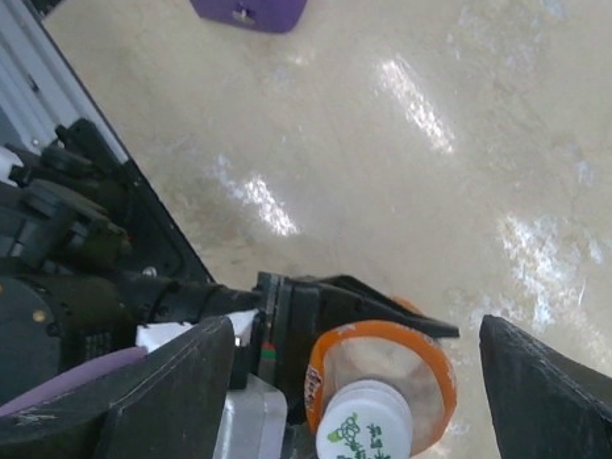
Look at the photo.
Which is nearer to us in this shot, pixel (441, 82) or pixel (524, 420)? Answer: pixel (524, 420)
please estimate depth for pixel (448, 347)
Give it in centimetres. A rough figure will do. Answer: 47 centimetres
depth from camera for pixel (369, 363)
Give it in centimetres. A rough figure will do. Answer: 19 centimetres
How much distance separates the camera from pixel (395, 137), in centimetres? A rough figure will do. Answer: 50 centimetres
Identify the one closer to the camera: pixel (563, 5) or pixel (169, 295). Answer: pixel (169, 295)
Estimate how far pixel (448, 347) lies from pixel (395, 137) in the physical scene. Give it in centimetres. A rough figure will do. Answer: 21 centimetres
